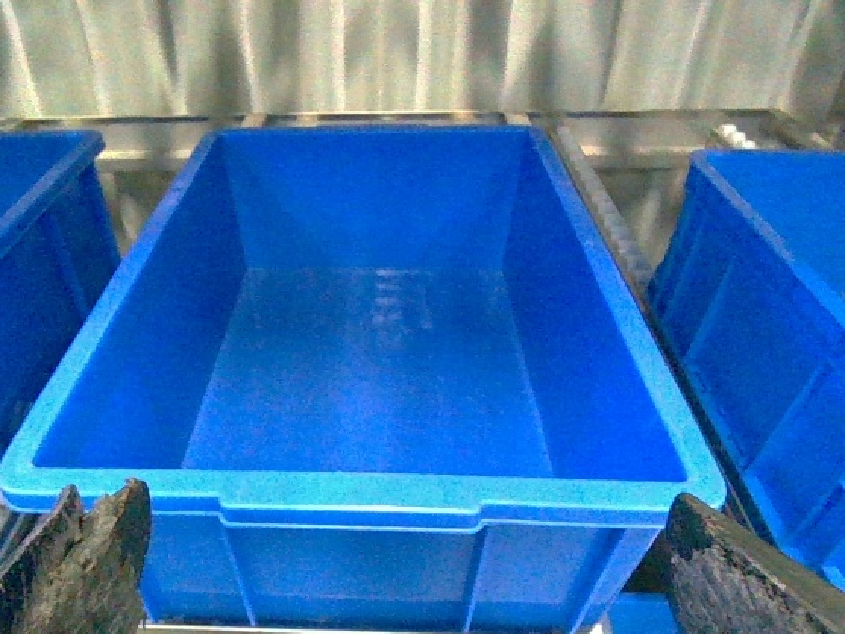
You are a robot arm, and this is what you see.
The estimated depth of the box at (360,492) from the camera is 28 centimeters.
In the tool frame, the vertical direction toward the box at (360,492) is down.
